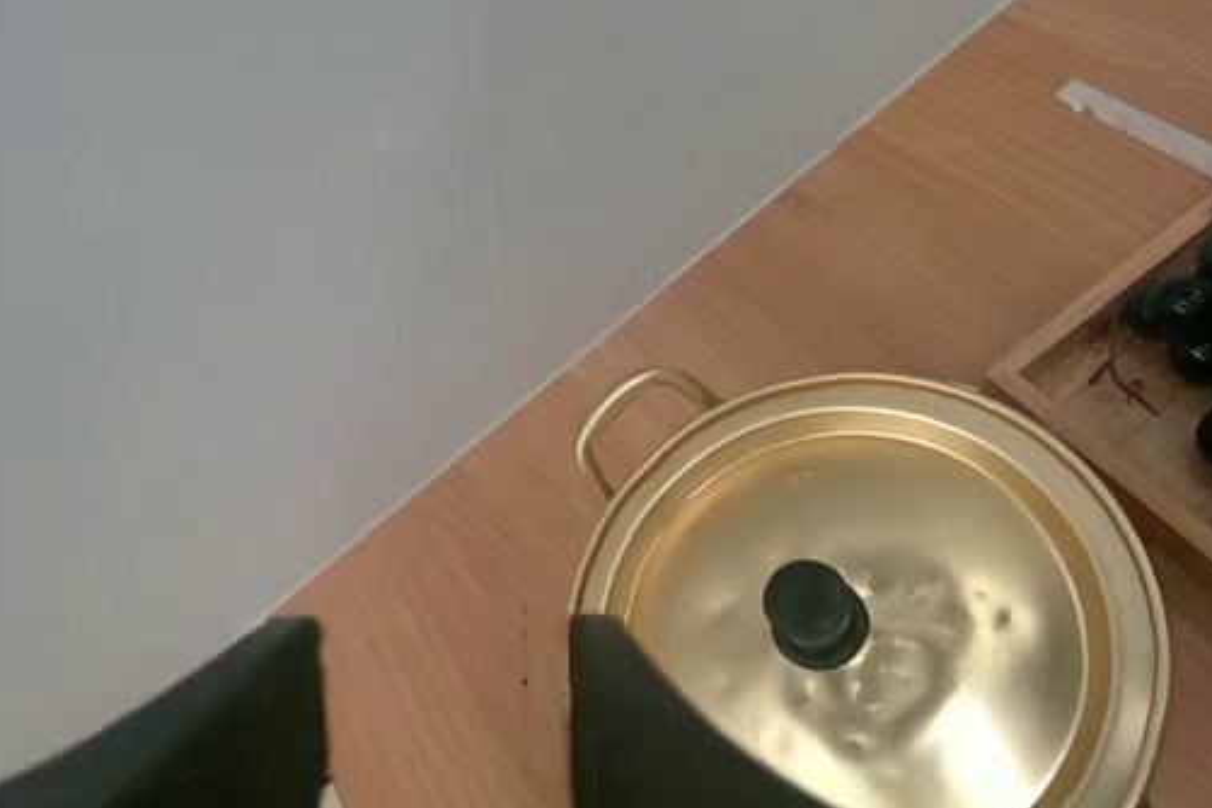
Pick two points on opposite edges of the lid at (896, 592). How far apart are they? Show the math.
Actual size ≈ 16.3 cm
Edges: (664, 450), (1154, 751)
Apparent size = √((1154 - 664)² + (751 - 450)²) = 575 px
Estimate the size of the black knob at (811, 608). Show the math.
Actual size ≈ 3.2 cm
Edges: (790, 565), (839, 663)
Apparent size = √((839 - 790)² + (663 - 565)²) = 110 px
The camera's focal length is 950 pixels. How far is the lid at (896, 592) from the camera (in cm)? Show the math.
Distance from the camera = focal length · actual size / apparent size = 950 · 16.3 / 575 = 26.9 cm
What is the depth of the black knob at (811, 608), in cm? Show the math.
Distance from the camera = focal length · actual size / apparent size = 950 · 3.2 / 110 = 27.6 cm
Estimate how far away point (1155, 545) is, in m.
0.313
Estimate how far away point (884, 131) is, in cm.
44.3
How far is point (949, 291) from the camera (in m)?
0.390
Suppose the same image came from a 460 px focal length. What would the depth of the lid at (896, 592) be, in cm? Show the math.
Distance from the camera = focal length · actual size / apparent size = 460 · 16.3 / 575 = 13.0 cm
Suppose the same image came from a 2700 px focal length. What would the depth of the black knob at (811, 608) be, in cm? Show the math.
Distance from the camera = focal length · actual size / apparent size = 2700 · 3.2 / 110 = 78.5 cm
